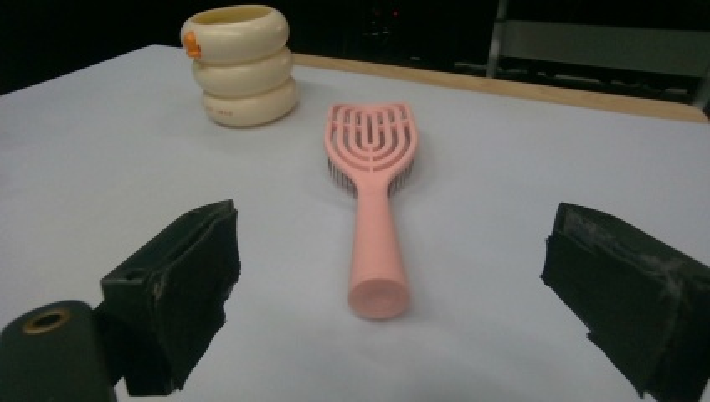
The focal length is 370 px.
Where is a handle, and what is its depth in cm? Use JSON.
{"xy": [377, 297], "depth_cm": 17.8}
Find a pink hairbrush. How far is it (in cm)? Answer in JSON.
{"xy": [370, 129], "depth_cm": 29.9}
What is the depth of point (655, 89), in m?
1.615
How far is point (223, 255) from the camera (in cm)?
8.2
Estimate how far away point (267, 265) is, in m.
0.231
